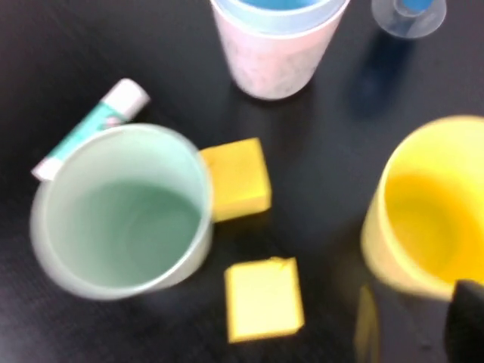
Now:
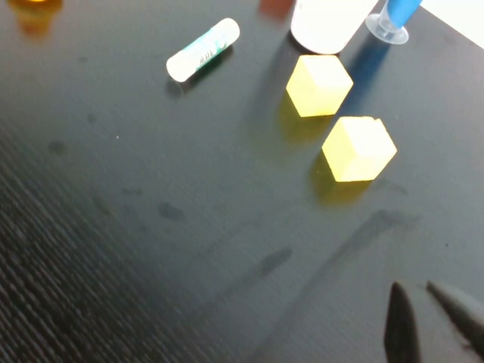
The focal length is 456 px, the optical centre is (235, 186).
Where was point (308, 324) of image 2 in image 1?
out of view
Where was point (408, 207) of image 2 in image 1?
out of view
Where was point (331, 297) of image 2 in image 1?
out of view
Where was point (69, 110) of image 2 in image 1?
out of view
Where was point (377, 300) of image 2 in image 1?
out of view
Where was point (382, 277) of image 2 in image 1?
out of view
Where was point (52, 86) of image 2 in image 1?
out of view
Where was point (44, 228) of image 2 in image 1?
out of view
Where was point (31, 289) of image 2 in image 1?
out of view
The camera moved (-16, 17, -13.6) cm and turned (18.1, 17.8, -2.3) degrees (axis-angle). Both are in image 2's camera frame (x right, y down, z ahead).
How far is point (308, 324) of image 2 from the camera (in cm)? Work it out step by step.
Match in image 1: out of view, so can't triangulate
Depth ≈ 27.3 cm
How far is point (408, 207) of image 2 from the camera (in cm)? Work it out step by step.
Match in image 1: out of view, so can't triangulate
Depth ≈ 35.7 cm
